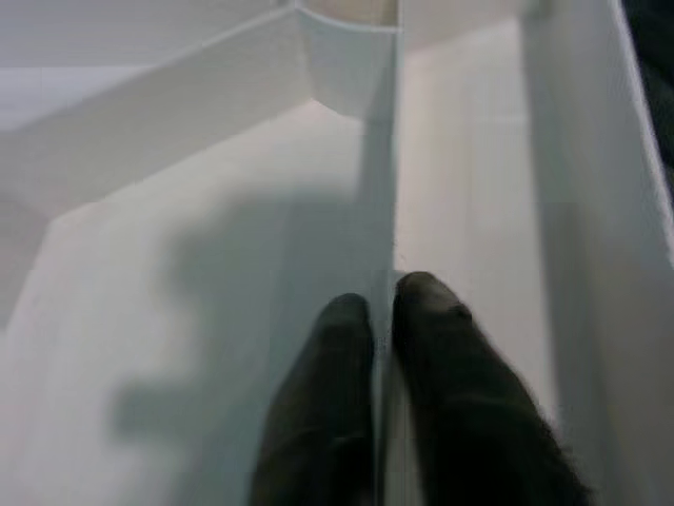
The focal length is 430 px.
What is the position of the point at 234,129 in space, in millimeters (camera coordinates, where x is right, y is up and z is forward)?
(-42, 49, 166)

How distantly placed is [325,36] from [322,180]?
0.156ft

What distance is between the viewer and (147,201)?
170 millimetres

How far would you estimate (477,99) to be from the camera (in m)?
0.149

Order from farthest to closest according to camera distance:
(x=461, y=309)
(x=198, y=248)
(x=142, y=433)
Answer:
(x=198, y=248) > (x=142, y=433) > (x=461, y=309)

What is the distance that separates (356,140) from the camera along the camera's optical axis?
156mm

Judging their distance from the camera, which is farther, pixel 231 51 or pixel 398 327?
pixel 231 51

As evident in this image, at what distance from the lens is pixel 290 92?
16.1 cm

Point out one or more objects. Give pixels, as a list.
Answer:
- thin upright rib [396, 158]

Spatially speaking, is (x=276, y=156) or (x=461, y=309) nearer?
(x=461, y=309)

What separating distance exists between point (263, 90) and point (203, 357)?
0.098 m

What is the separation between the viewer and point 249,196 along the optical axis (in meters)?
0.158

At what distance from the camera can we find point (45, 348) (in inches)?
5.96

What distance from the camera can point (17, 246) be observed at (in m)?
0.169

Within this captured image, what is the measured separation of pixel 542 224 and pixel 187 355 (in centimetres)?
11.4

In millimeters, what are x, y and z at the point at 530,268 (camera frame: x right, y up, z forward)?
(52, -4, 115)

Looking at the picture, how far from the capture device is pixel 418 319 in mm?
78

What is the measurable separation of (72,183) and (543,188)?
17.5 centimetres
